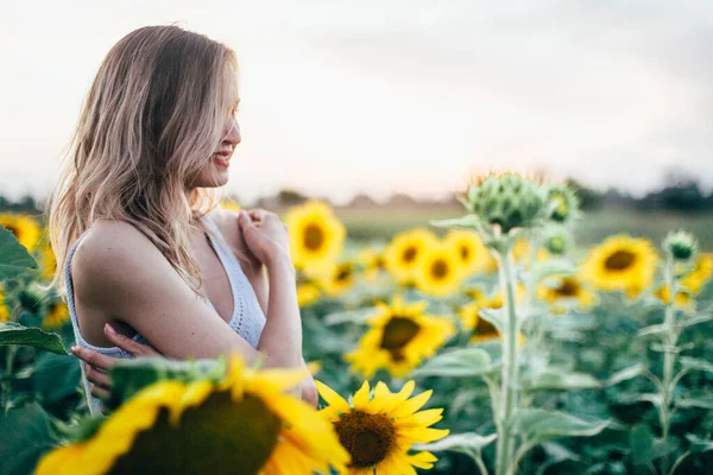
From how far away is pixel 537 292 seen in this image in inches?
129

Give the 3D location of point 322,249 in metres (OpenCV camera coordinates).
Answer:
(-0.24, 0.09, 4.39)

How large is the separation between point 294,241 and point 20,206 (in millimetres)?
1728

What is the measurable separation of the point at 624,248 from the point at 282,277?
302 cm

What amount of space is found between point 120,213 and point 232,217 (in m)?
0.60

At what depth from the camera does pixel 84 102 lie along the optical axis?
165cm

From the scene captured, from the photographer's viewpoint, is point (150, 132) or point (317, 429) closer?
point (317, 429)

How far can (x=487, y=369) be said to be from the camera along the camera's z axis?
188cm

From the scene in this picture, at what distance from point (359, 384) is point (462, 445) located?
1.61 metres

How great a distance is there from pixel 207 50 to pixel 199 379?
1.19 metres

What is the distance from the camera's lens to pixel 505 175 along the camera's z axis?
1.78 m

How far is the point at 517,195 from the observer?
5.68 ft

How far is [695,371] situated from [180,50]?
113 inches

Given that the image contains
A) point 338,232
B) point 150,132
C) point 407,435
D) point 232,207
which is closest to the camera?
point 407,435

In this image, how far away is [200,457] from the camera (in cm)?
64

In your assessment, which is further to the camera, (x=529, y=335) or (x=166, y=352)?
(x=529, y=335)

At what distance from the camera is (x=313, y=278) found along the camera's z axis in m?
4.44

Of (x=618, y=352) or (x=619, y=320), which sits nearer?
(x=618, y=352)

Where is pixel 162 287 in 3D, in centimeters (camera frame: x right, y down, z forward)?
(-41, 11, 130)

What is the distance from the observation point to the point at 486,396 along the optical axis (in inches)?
122

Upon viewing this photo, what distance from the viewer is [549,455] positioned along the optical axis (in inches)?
103

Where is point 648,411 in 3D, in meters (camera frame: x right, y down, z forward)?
(1.30, 0.78, 2.76)

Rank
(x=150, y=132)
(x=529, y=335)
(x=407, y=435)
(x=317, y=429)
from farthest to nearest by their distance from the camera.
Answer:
(x=529, y=335)
(x=150, y=132)
(x=407, y=435)
(x=317, y=429)
